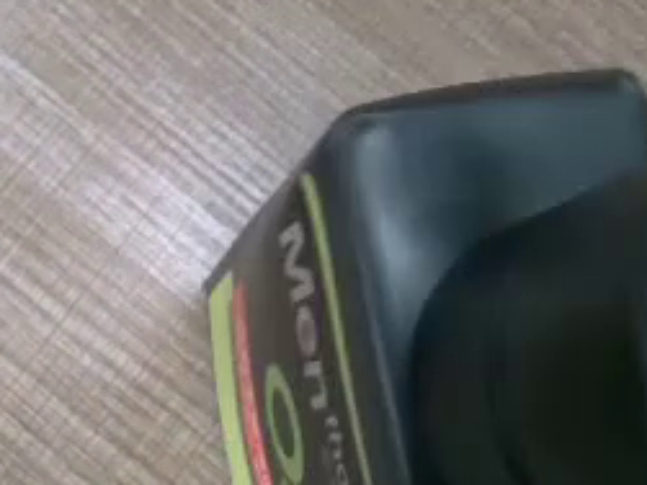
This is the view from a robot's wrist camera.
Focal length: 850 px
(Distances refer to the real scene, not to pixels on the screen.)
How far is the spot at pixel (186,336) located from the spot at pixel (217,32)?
6.4 cm
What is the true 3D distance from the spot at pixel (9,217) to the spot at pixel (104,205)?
1.9 cm
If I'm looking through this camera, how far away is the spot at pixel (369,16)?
18.7 cm
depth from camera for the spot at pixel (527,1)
19.8 cm
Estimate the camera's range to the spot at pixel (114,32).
17.3 cm
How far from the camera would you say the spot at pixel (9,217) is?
16.2 cm
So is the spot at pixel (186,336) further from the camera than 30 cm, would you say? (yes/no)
No
